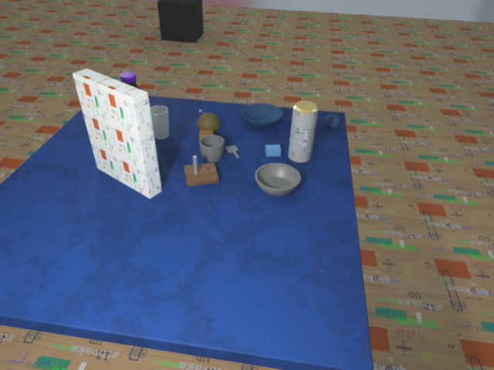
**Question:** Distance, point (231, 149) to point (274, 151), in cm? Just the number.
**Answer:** 10.2

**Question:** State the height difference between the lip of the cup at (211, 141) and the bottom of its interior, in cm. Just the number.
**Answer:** 4.0

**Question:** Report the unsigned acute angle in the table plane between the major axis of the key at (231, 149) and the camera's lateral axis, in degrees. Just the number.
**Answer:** 67

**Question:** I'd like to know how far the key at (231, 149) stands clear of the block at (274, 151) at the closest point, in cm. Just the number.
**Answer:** 6.4

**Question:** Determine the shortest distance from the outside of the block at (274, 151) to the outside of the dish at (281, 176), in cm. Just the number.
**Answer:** 6.7

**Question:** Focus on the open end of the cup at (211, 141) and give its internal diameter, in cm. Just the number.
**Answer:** 5.0

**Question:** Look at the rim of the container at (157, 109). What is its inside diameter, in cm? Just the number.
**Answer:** 4.4

